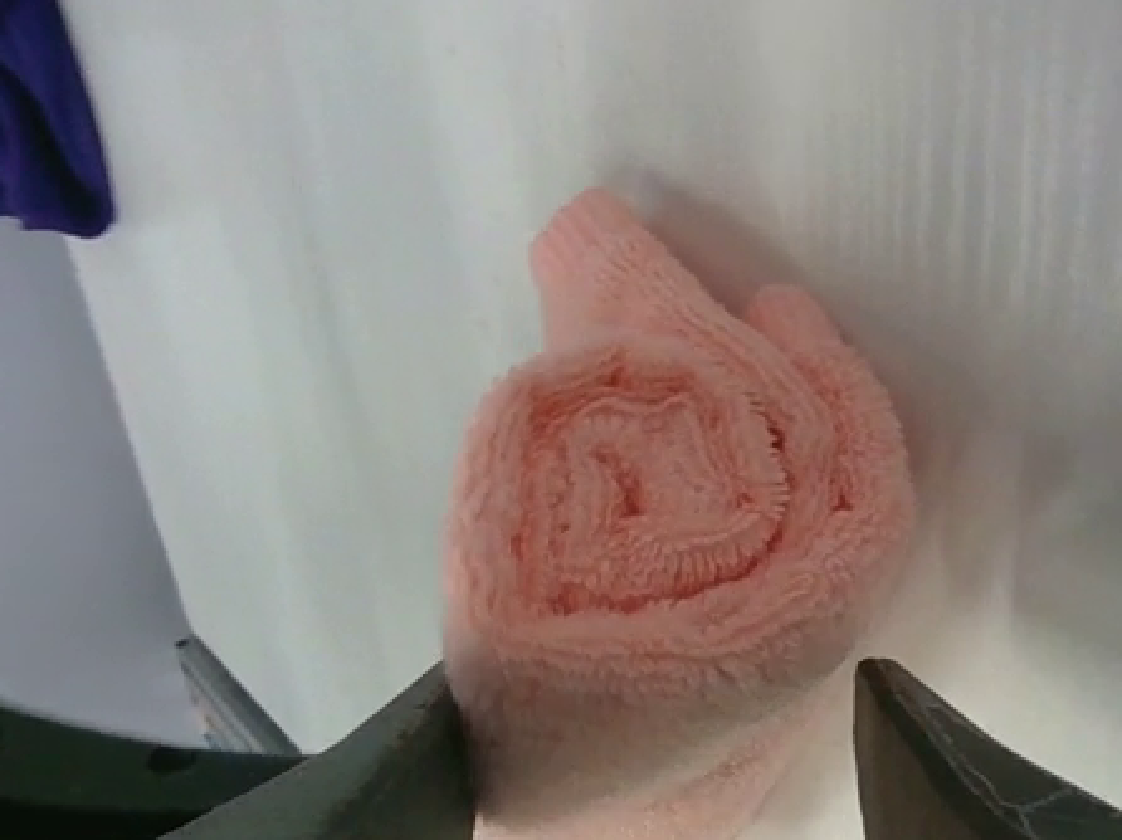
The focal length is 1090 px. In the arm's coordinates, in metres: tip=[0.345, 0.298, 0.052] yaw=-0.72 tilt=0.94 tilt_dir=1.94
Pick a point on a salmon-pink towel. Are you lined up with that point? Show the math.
Salmon-pink towel: pixel (680, 516)
Spot straight below the gripper: (885, 575)
Error right in the picture: about 0.000 m
Error up in the picture: about 0.024 m
Picture right, in the arm's axes = (cos(yaw), sin(yaw)) = (cos(-0.72), sin(-0.72)) = (0.752, -0.659)
Picture up, in the arm's axes = (-sin(yaw), cos(yaw)) = (0.659, 0.752)
Move = error right * picture right + error up * picture up = 0.000 * (0.752, -0.659) + 0.024 * (0.659, 0.752) = (0.016, 0.018) m
Goal = tip + move = (0.345, 0.298) + (0.016, 0.018) = (0.361, 0.316) m
Length of the move = sqrt(0.016^2 + 0.018^2) = 0.024 m
Lined up (within 0.02 m)? 0.024 >= 0.02, so no
